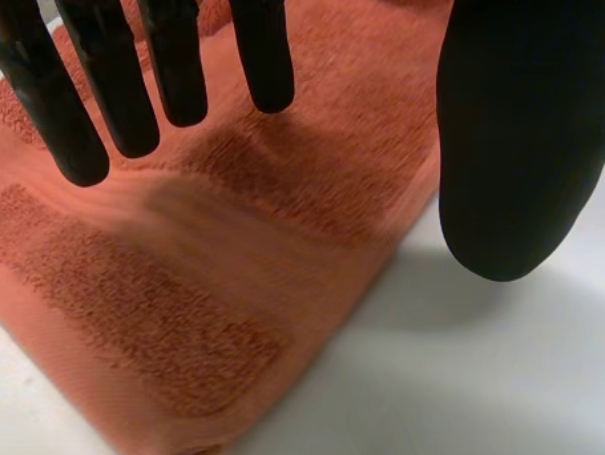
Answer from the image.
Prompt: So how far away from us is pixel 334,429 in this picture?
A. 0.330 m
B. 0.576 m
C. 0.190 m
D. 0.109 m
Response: C. 0.190 m

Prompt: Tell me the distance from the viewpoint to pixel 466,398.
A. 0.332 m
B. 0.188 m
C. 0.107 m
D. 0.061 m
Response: B. 0.188 m

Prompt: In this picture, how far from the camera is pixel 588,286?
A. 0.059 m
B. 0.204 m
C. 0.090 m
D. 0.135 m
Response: B. 0.204 m

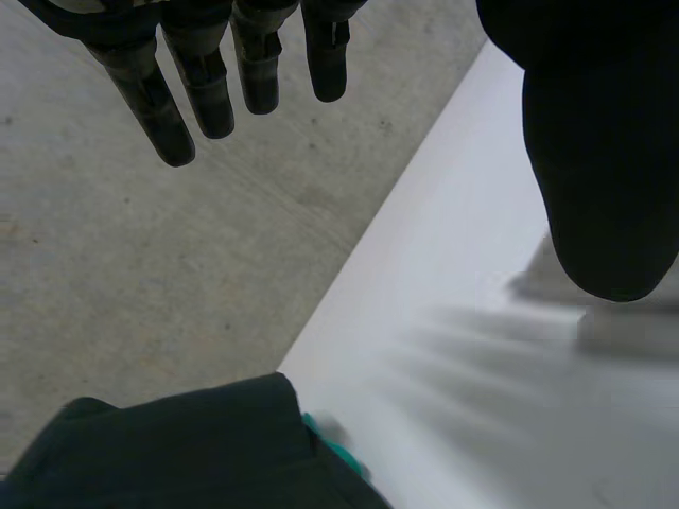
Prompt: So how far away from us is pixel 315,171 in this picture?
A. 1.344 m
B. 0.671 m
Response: B. 0.671 m

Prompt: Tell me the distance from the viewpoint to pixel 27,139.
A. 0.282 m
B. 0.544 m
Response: B. 0.544 m

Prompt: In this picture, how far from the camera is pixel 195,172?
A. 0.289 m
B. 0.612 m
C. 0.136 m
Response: B. 0.612 m

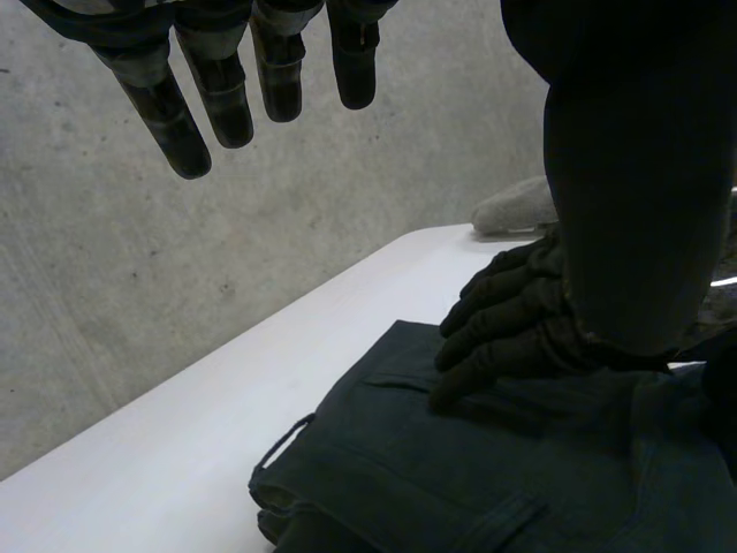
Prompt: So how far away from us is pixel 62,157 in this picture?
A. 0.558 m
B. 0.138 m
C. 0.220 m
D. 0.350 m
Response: A. 0.558 m

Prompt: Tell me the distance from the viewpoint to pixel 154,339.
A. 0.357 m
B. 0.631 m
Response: B. 0.631 m

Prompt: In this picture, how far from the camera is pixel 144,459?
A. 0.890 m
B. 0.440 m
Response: B. 0.440 m

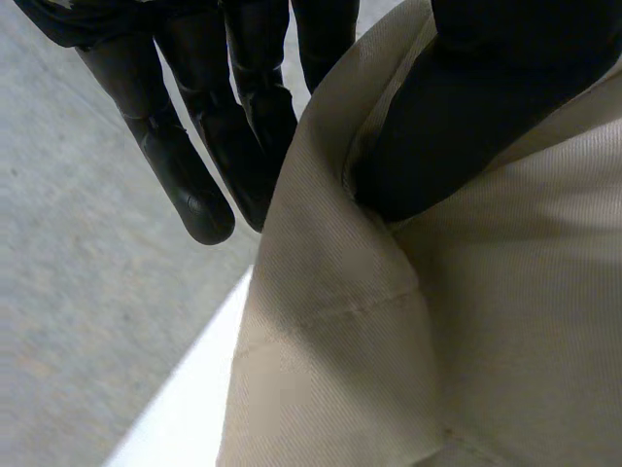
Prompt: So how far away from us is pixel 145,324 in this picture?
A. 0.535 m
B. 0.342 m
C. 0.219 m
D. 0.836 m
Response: A. 0.535 m

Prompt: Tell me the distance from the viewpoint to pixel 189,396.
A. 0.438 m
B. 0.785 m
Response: A. 0.438 m

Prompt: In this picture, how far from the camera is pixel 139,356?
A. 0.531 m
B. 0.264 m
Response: A. 0.531 m

